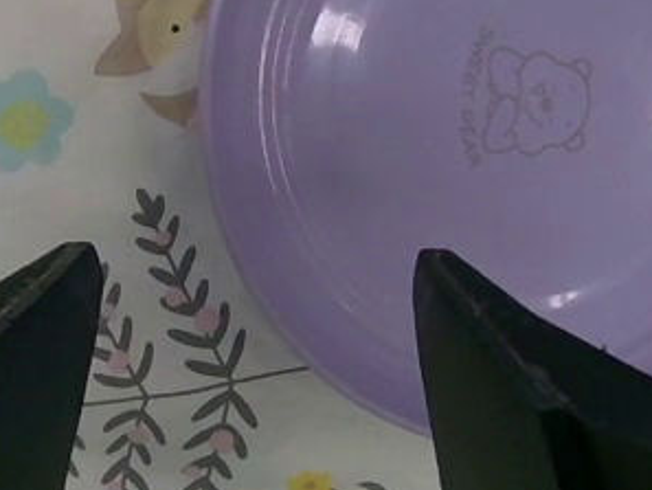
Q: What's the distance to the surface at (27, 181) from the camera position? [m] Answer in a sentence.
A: From the viewpoint of this photo, the surface at (27, 181) is 0.227 m away.
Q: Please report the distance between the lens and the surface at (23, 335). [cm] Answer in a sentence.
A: Measured from the camera, the surface at (23, 335) is 11.0 cm away.
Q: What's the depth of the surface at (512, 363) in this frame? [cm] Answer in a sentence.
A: The distance between the lens and the surface at (512, 363) is 9.5 cm.
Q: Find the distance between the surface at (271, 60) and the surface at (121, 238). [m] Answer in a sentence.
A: The surface at (271, 60) and the surface at (121, 238) are 0.064 m apart.
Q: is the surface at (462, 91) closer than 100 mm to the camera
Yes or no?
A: no
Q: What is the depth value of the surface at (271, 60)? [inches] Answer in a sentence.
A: Looking through the camera, the surface at (271, 60) is about 9.0 in away.
